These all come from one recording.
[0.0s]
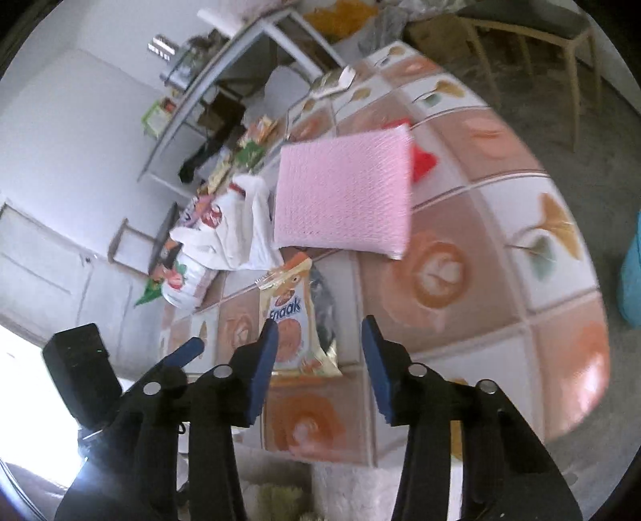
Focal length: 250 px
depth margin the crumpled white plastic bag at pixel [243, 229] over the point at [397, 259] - 5 inches
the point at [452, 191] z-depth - 6 inches
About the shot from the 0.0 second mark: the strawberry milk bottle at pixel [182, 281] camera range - 12 inches
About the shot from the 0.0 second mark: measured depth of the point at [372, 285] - 7 inches
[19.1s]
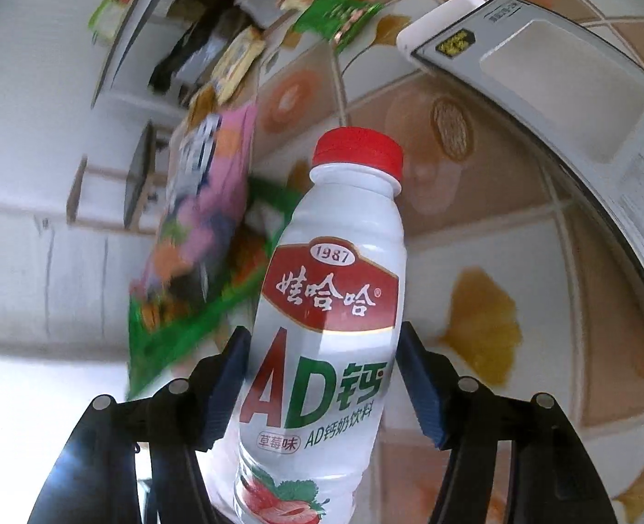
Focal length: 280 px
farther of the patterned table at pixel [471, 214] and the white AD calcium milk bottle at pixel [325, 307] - the patterned table
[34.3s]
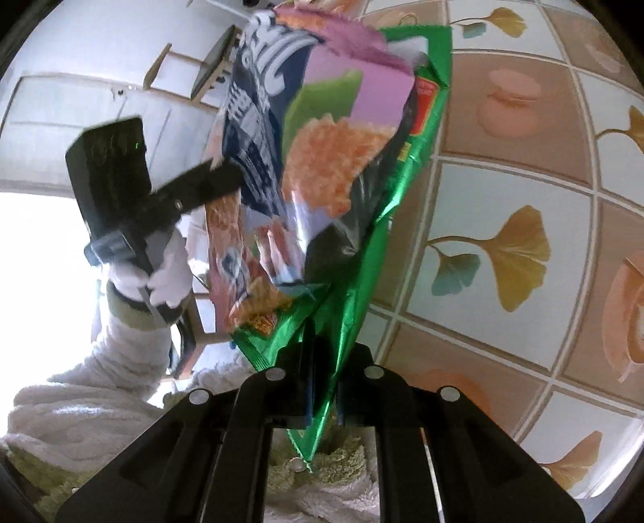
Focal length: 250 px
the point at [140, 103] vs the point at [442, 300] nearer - the point at [442, 300]
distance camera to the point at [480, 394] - 4 inches
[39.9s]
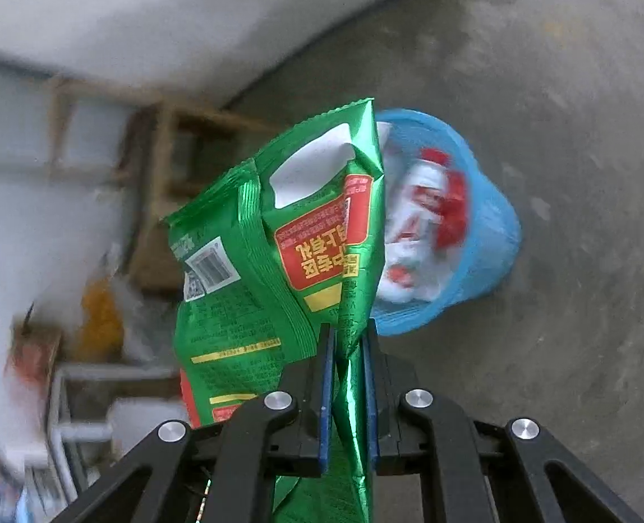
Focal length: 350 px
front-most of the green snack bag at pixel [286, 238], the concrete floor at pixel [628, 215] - the green snack bag
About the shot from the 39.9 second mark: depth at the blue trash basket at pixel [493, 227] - 14 inches
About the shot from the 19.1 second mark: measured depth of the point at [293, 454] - 3 inches
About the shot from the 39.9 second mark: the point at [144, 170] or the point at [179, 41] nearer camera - the point at [144, 170]
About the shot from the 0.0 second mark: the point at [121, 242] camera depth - 50 inches
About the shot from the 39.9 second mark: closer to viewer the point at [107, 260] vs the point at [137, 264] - the point at [137, 264]
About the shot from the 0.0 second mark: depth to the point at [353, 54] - 41 inches
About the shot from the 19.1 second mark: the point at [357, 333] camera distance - 4 inches
